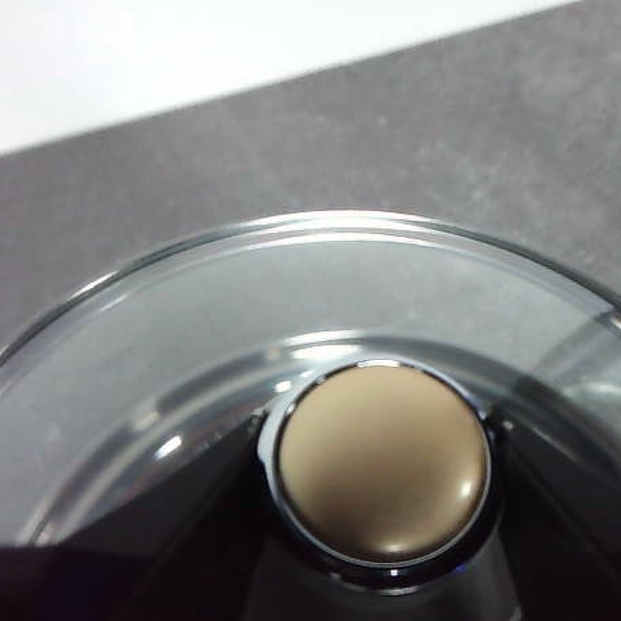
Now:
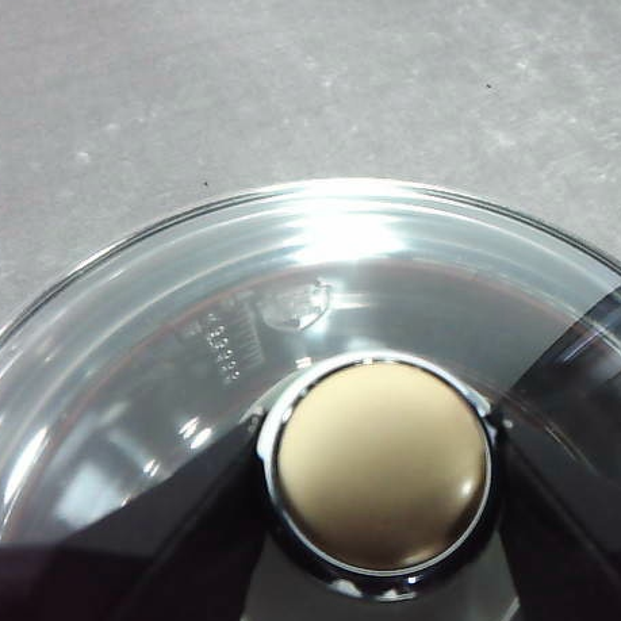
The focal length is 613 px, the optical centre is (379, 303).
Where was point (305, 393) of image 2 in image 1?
moved
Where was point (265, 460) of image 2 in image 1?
moved
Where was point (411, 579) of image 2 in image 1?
moved
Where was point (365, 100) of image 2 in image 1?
hidden
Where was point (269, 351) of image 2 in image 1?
hidden
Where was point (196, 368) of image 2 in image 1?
hidden
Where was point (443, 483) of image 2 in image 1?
moved
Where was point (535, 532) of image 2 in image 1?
on the gripper
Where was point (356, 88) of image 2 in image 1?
hidden
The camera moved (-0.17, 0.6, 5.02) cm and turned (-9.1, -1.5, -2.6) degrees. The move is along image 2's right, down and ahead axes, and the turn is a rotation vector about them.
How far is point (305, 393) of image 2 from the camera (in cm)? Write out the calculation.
Same point in image 1: it moved, so can't triangulate
Depth ~ 10.7 cm
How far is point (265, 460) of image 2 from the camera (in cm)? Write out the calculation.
Same point in image 1: it moved, so can't triangulate
Depth ~ 10.9 cm
